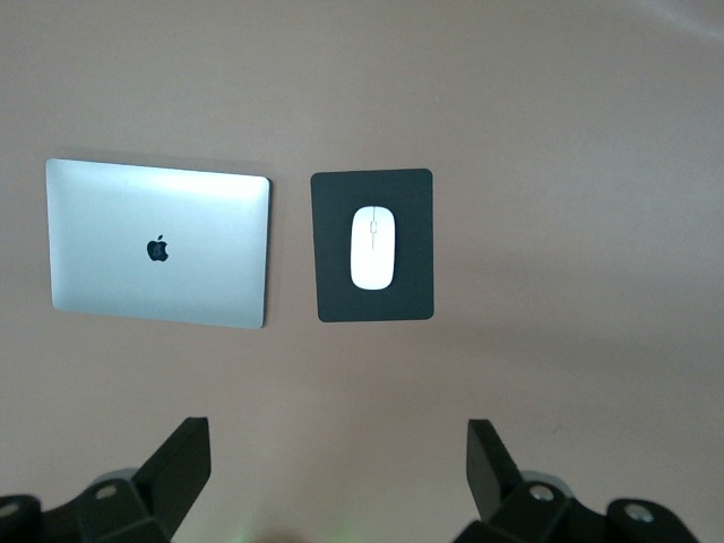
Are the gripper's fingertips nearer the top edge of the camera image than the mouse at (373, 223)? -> no
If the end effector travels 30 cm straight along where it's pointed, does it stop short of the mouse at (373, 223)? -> yes
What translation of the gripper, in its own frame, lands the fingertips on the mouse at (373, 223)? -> right: 0.021 m, up: 0.095 m, forward: 0.429 m
